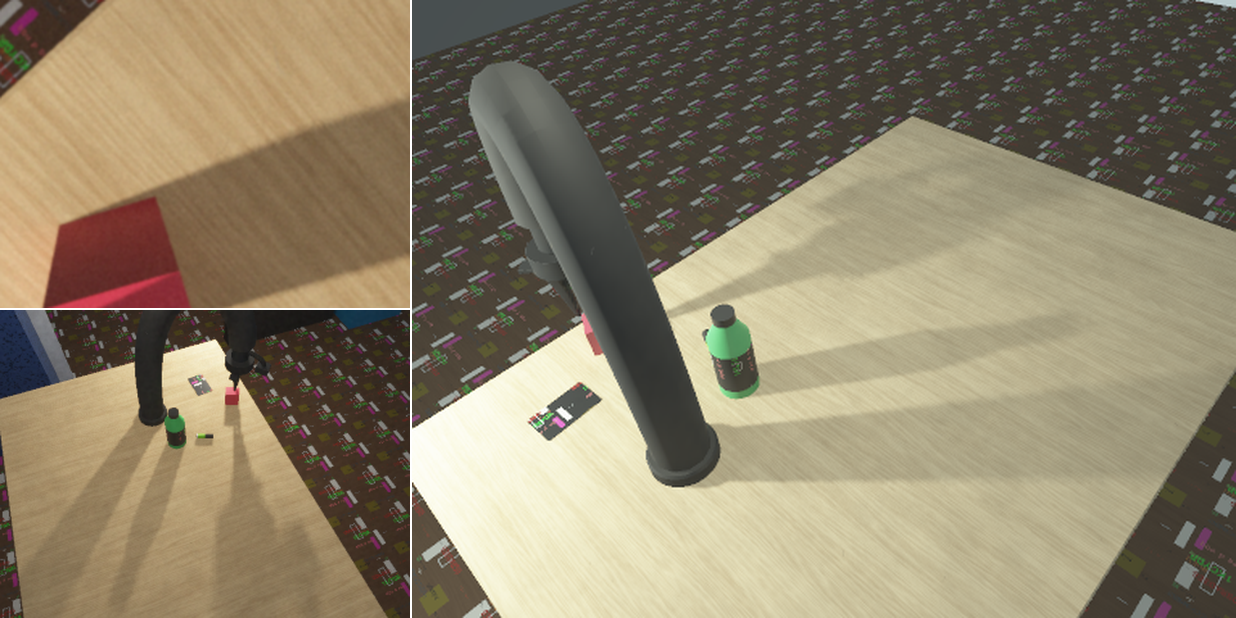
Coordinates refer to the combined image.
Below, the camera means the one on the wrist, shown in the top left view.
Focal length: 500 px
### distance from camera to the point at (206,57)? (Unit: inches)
6 inches

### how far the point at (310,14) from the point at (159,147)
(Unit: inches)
2 inches

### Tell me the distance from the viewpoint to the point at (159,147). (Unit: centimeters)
15 centimeters

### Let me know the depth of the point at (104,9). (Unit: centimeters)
14 centimeters

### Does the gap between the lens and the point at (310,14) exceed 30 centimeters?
No

